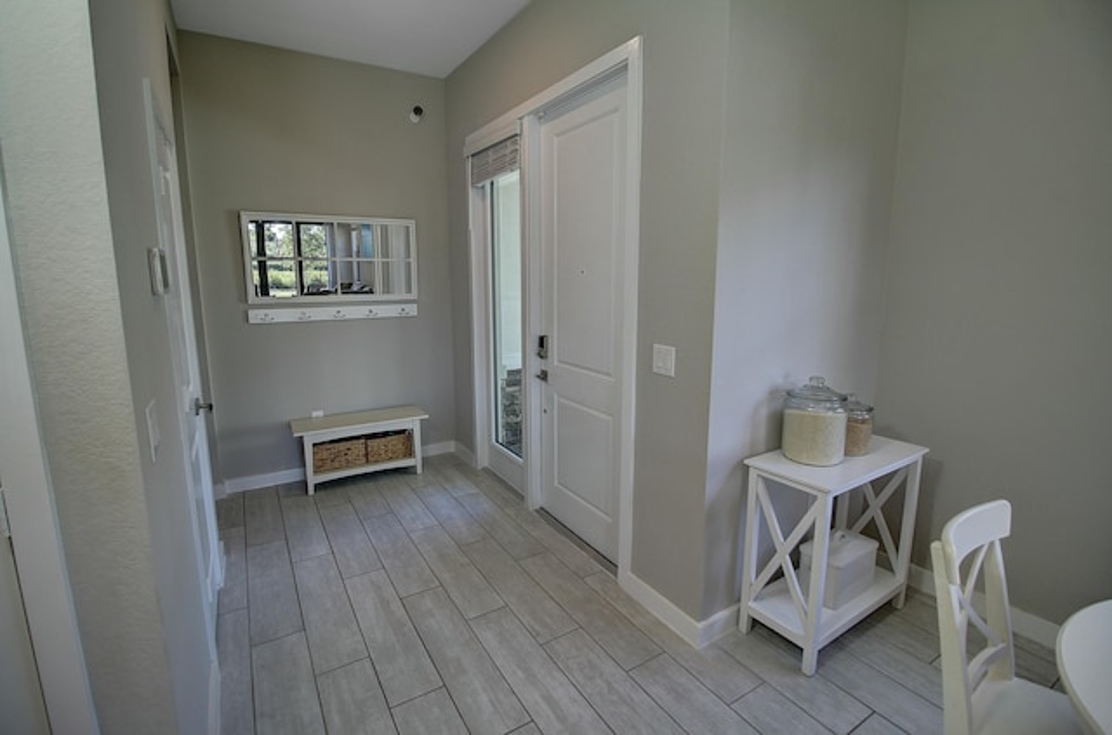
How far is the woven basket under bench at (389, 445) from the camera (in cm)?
379.9
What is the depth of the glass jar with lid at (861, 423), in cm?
213.1
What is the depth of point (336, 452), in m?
3.621
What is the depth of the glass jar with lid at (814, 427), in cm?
202.9
